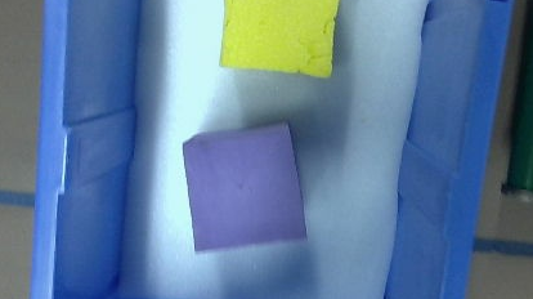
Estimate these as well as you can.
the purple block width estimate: 0.059m
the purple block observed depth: 0.315m
